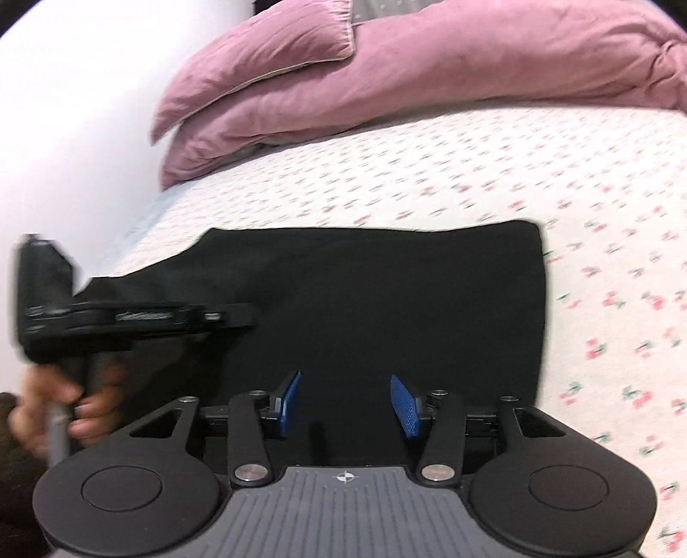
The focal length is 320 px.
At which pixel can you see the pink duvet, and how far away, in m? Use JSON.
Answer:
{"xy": [387, 77], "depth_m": 0.453}

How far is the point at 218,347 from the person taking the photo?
231 mm

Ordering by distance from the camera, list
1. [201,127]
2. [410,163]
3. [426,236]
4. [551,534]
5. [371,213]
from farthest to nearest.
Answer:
[201,127]
[410,163]
[371,213]
[426,236]
[551,534]

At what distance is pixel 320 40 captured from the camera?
1.474ft

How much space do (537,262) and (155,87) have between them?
1.833 meters

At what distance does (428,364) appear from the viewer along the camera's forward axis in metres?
0.166

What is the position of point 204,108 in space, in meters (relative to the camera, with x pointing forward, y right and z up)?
(0.625, -0.358, 0.481)

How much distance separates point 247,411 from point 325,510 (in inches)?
1.73

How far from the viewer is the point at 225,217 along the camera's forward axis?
0.507 m

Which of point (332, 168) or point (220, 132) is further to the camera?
point (220, 132)

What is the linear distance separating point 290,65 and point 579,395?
68.2 cm

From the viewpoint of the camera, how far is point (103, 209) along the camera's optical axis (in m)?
1.087

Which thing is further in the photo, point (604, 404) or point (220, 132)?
point (220, 132)

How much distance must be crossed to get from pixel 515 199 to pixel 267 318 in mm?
256

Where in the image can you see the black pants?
(365,301)

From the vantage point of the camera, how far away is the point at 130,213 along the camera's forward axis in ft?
3.988

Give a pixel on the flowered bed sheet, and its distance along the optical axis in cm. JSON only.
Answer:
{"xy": [472, 180], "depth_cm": 31.7}

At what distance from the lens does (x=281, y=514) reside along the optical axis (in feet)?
0.143

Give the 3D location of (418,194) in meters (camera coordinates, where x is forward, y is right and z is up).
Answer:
(0.336, 0.080, 0.120)

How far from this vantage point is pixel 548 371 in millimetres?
153
